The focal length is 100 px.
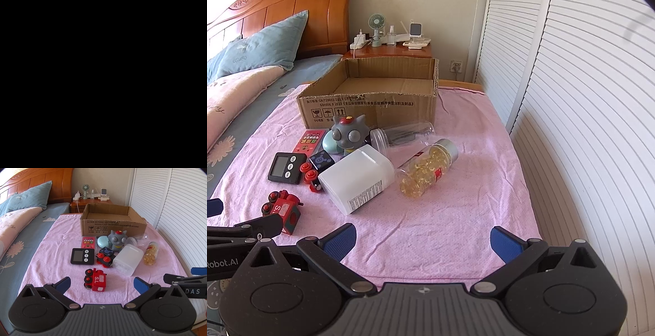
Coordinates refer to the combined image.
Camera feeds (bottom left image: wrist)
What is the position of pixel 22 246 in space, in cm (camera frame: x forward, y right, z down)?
(42.1, -46.6, -5.0)

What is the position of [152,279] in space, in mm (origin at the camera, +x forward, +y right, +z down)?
(249, 146, 71)

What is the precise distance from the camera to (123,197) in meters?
1.256

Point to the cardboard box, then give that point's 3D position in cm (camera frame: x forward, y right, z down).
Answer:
(111,222), at (32.3, 3.0, -11.3)

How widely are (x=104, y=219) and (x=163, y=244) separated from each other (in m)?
0.318

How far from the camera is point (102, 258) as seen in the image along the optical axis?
261mm

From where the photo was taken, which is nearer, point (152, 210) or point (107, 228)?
point (107, 228)

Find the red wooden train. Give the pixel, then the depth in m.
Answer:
(95,280), 0.208 m

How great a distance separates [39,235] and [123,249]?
0.525 metres

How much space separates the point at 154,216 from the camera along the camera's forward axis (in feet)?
2.474

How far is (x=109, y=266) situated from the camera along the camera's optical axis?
0.273 meters

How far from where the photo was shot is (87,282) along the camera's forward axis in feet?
0.666

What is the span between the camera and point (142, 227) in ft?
1.114

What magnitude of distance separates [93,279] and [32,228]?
0.660 meters

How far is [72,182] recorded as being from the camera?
39.32 inches

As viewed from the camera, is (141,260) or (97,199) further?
(97,199)

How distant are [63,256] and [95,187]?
1252 mm

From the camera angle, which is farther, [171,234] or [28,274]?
[171,234]

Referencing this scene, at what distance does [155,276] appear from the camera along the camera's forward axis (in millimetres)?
256
